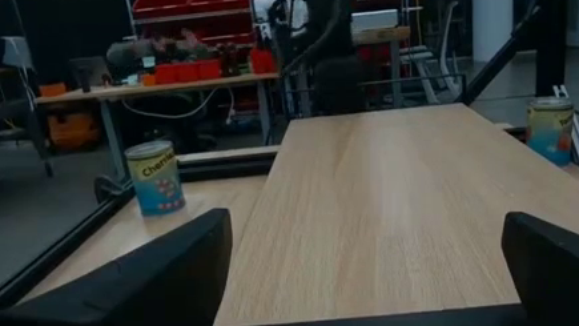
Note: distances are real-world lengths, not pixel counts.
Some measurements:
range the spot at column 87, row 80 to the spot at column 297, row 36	3.50 m.
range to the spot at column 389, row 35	2.87 m.
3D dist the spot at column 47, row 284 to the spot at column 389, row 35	2.73 m.
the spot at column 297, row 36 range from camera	0.55 m.
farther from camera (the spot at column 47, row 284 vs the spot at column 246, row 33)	The spot at column 246, row 33.
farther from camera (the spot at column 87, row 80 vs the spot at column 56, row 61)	The spot at column 56, row 61.
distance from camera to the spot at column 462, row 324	0.15 m.
